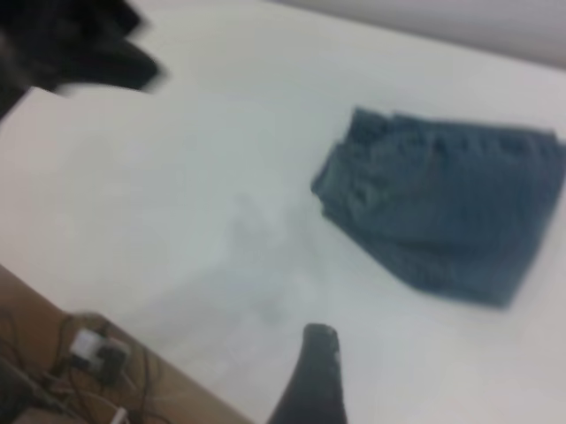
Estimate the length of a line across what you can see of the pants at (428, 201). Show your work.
True size: about 26.3 cm
Edges: (314, 178), (548, 225)
Size in the image = sqrt((548 - 314)^2 + (225 - 178)^2) = 239 px
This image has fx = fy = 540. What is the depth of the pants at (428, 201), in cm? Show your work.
Distance from the camera = focal length * true size / size in the image = 540 * 26.3 / 239 = 59.4 cm
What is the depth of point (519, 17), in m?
0.700
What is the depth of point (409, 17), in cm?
79.7
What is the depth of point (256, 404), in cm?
58.7
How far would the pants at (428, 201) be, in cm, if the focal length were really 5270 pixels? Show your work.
Distance from the camera = focal length * true size / size in the image = 5270 * 26.3 / 239 = 579.9 cm
